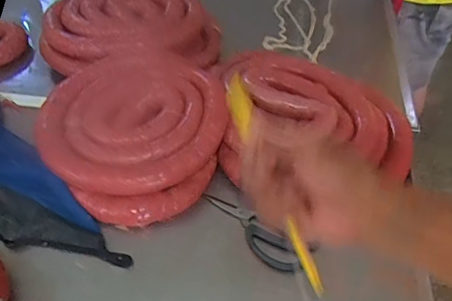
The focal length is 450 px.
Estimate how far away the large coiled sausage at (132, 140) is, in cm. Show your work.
Opposite edges: (35, 127), (227, 127)
Physical size ≈ 29.4 cm
Apparent size = 227 - 35 = 192 px
Distance = focal length × physical size / apparent size = 450 × 29.4 / 192 = 68.9 cm
